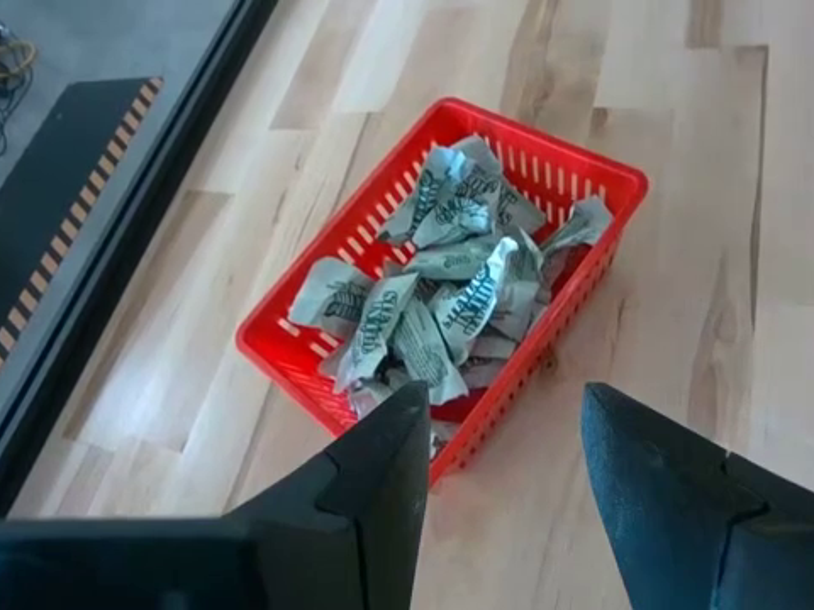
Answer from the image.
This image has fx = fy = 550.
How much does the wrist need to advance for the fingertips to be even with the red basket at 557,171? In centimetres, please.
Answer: Approx. 15.1 centimetres.
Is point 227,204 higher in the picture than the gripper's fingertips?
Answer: Yes.
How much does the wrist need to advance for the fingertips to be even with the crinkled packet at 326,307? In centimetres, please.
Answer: Approx. 12.8 centimetres.
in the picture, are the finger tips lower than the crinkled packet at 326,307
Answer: Yes.
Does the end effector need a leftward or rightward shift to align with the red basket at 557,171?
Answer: That's right.
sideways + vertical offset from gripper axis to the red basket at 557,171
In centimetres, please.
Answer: Move 3.3 centimetres right and 3.0 centimetres up.
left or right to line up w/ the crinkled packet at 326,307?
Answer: Left, judging by the image.
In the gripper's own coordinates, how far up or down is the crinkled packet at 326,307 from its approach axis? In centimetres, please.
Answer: It's 2.5 centimetres down in the gripper's frame.
